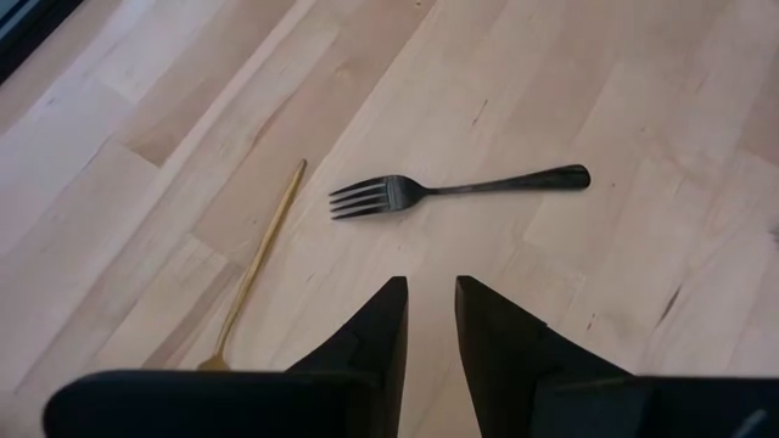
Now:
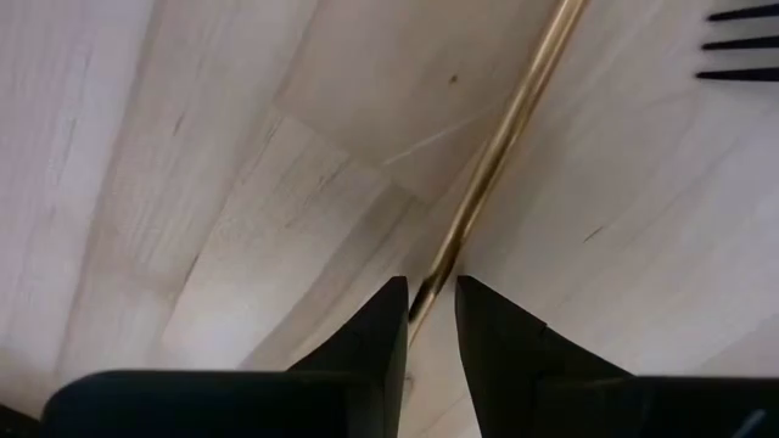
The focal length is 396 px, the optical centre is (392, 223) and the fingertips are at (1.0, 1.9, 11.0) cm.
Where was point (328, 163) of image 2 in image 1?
[203, 254]
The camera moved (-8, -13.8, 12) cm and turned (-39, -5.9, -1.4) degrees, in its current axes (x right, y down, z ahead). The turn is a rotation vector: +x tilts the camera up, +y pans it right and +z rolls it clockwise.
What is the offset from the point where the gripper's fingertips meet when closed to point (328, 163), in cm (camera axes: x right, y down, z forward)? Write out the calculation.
In image 1: (203, 254)
Lens distortion: small
With the camera's turn undone = (203, 254) rotated by (39, 5.9, 1.4) degrees = (222, -49)
Disparity in y = -49 - 163 = -212 px
Pixels from centre = -49 - 223 = -272 px
Depth = (focal length * move down - pixels from centre * move ahead) / disparity = (396 * (-13.8) - (-272) * 12) / (-212) = (-5464.8 - (-3264)) / (-212) = -2200.8 / (-212) = 10.4 cm
Right of the camera = (x - centre x) * depth / focal length = (328 - 392) * 10.4 / 396 = -1.7 cm
Down from the camera = (y - centre y) * depth / focal length = (163 - 223) * 10.4 / 396 = -1.6 cm
From the fingertips = (right, down, depth) - fingertips = (-1.7, -1.6, 10.4) - (1.0, 1.9, 11.0) = (-2.7, -3.5, -0.6) cm
If I closed now, would that point be between the fingertips? no
